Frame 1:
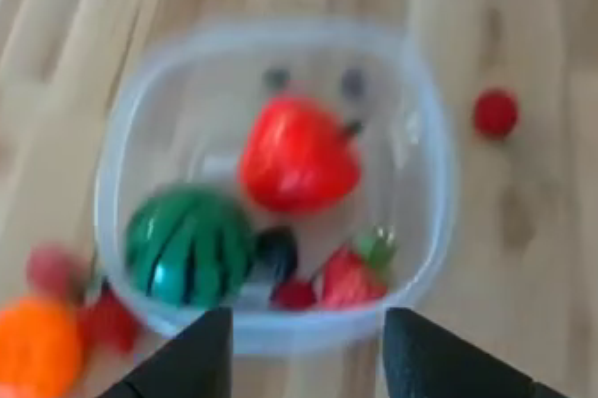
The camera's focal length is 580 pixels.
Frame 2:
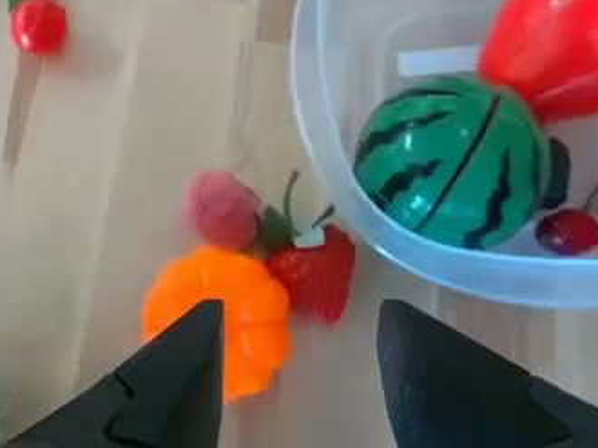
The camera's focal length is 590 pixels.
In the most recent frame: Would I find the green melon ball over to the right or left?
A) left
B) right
B)
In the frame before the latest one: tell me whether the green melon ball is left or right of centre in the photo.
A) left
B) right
A)
